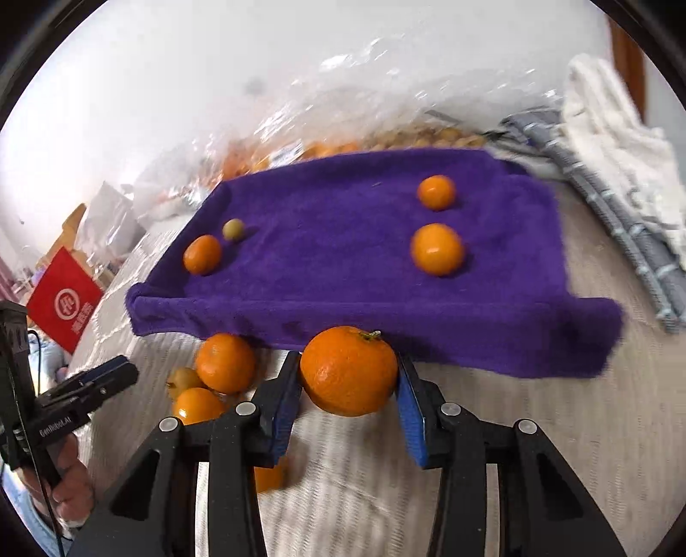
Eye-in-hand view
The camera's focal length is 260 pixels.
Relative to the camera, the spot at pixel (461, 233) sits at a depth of 18.9 centimeters.
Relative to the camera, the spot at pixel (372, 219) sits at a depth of 22.7 centimeters.
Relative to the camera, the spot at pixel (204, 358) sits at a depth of 14.2 centimeters.
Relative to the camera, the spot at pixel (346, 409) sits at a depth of 9.5 centimeters.
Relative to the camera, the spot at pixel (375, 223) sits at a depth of 22.1 centimeters.
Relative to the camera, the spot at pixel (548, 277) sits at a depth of 11.6 centimeters.
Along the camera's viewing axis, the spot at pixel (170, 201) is 35.9 centimeters out.
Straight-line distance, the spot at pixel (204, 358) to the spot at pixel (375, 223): 16.9 centimeters.
